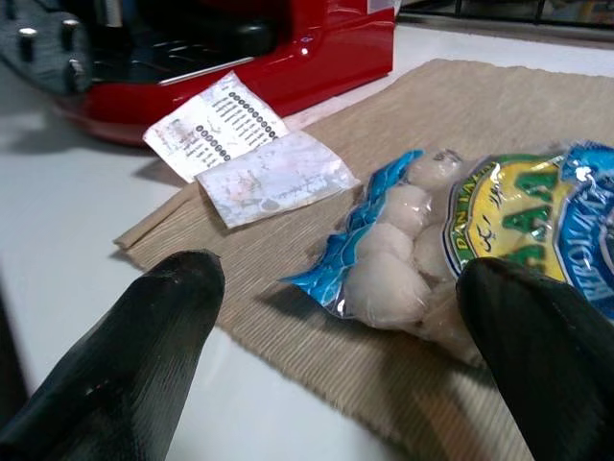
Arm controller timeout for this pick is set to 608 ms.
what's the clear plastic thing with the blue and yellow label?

a bag of pale round balls

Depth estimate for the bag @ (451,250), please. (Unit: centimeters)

12.7

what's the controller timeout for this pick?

608 ms

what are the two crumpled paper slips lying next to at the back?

the shiny appliance

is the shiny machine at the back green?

No, the machine at the back is red.

